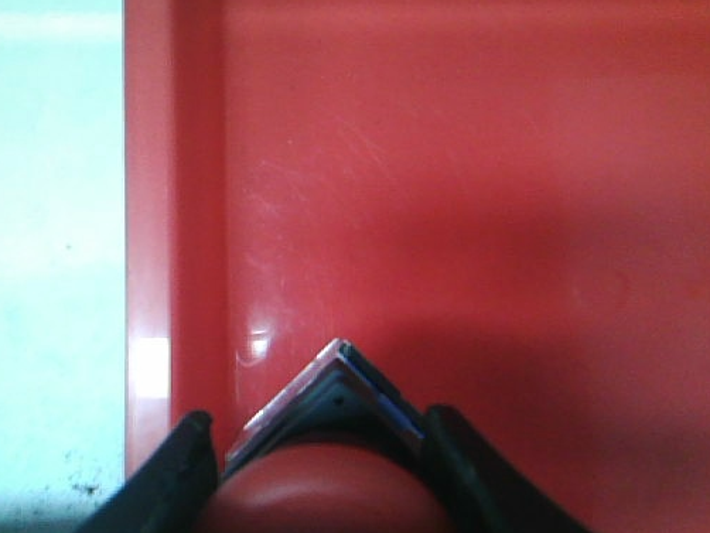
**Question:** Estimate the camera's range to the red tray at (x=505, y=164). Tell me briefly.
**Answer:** Somewhere near 21.7 cm.

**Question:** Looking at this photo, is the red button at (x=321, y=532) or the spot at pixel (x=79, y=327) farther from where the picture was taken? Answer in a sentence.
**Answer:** The spot at pixel (x=79, y=327), it's more distant.

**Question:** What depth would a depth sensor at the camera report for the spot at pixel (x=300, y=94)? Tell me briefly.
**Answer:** Looks like 21.4 cm.

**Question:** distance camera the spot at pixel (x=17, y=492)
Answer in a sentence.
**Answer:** It's about 20.2 cm away.

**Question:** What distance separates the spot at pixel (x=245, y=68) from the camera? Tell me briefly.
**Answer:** Looks like 21.4 cm.

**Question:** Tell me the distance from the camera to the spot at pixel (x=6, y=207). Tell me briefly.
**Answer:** Depth: 20.8 cm.

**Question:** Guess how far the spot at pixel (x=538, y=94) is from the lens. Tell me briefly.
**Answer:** Somewhere near 21.9 cm.

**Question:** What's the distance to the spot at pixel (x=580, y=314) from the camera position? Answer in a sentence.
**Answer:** It's roughly 21.6 cm from the lens.

